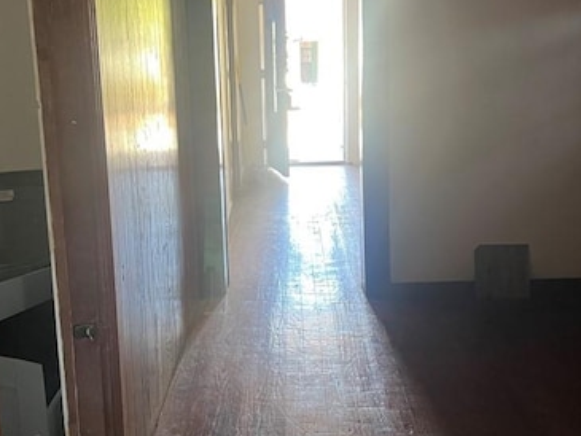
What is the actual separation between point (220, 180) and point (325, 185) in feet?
10.4

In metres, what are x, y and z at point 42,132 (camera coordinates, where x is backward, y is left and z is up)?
(-2.00, 0.69, 0.24)

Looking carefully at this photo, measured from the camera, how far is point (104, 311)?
2.12m

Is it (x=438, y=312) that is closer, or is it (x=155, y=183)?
(x=155, y=183)

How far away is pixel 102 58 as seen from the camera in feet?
6.74

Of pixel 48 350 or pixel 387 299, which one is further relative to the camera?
pixel 387 299

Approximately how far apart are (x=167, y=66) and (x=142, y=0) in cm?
58

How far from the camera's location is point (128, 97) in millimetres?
2393

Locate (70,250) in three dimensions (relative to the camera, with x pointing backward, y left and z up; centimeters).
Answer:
(-207, 63, -9)

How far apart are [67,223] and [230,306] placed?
6.81 ft

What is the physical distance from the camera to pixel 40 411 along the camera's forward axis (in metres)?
2.30

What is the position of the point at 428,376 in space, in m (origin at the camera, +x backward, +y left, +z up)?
(-3.21, -0.59, -0.68)

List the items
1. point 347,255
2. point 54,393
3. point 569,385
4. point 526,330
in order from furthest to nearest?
point 347,255
point 526,330
point 569,385
point 54,393

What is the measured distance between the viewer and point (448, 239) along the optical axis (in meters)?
4.08

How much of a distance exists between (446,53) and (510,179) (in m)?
0.77

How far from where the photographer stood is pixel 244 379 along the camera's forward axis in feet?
10.5

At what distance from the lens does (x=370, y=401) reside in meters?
2.98

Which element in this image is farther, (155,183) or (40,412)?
(155,183)

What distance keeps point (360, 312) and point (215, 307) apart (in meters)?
0.79

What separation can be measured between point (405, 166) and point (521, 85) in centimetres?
75

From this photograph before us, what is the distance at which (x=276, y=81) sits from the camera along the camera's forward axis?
25.1 feet

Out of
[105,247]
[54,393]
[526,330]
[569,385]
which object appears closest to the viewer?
[105,247]

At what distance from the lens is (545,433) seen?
2729 millimetres
